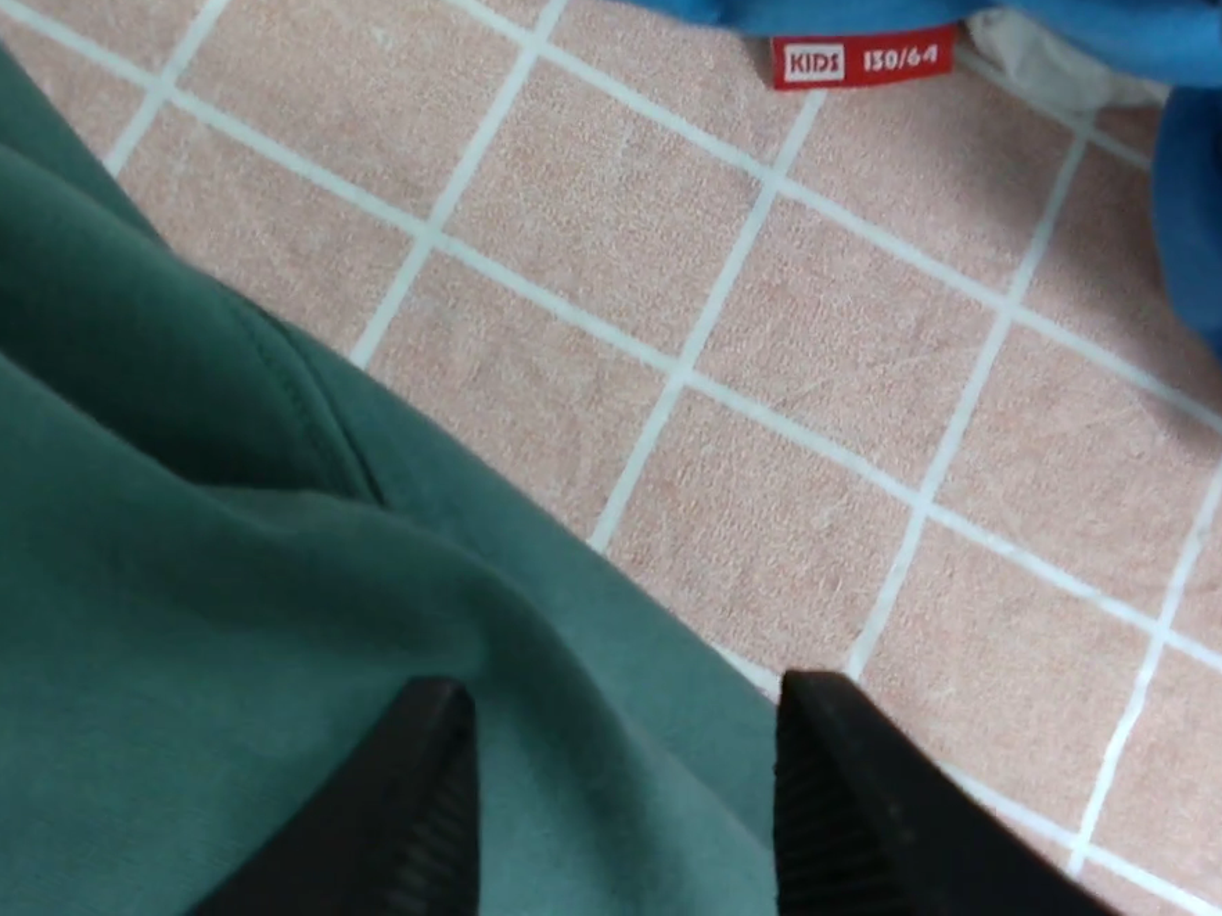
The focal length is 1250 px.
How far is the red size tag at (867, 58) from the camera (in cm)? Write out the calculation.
Physical span ≈ 3.0 cm
Edges: (772, 65), (951, 53)
Apparent span = √((951 - 772)² + (65 - 53)²) = 179 px
Distance = focal length · physical span / apparent span = 1250 · 3.0 / 179 = 20.9 cm
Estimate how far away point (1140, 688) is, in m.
0.213
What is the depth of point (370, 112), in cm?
20.6
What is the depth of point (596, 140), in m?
0.213
